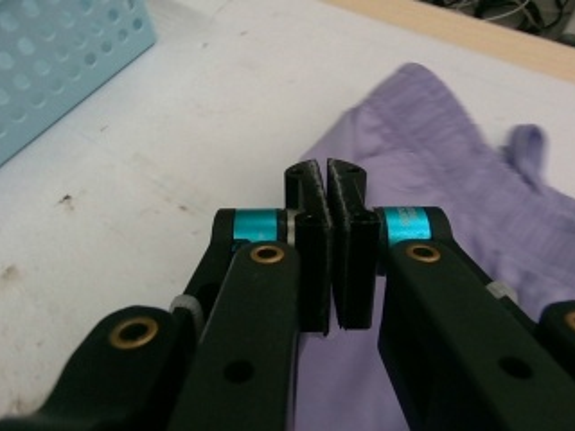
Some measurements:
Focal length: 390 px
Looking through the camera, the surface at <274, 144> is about 24.5 centimeters away.
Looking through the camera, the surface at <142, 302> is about 19.8 centimeters away.
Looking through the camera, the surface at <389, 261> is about 7.7 centimeters away.
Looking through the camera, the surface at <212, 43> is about 30.5 centimeters away.
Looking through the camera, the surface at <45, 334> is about 19.3 centimeters away.
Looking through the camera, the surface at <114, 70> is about 29.0 centimeters away.
